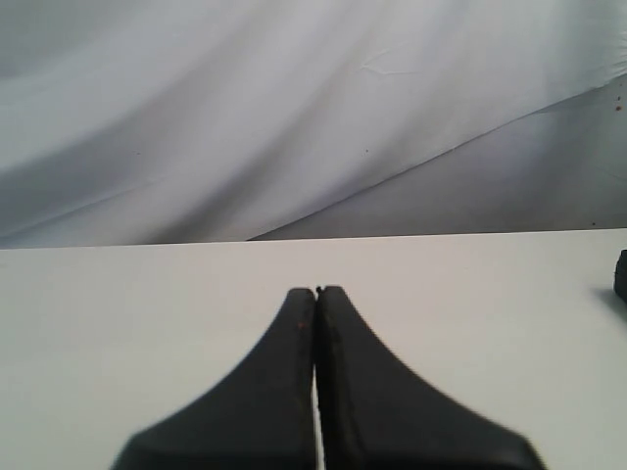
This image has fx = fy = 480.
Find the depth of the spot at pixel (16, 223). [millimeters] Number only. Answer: 924
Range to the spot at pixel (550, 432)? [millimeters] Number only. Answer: 374
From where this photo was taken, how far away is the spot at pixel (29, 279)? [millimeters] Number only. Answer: 611
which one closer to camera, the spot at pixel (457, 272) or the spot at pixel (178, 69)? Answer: spot at pixel (457, 272)
